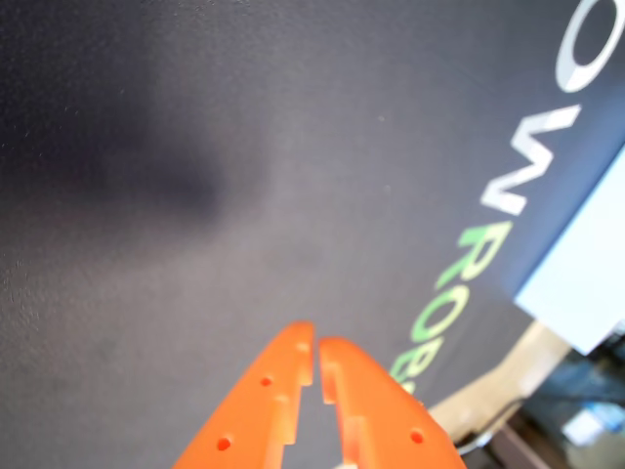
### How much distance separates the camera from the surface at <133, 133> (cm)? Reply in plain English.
The camera is separated from the surface at <133, 133> by 11.3 cm.

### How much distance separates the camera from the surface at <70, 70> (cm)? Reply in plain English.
The camera is separated from the surface at <70, 70> by 9.5 cm.

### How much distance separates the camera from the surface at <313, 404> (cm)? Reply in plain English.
The camera is separated from the surface at <313, 404> by 34.7 cm.

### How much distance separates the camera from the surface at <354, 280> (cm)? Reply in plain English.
The camera is separated from the surface at <354, 280> by 24.1 cm.

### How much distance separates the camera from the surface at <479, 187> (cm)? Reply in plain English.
The camera is separated from the surface at <479, 187> by 26.2 cm.

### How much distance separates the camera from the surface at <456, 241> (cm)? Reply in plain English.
The camera is separated from the surface at <456, 241> by 29.5 cm.

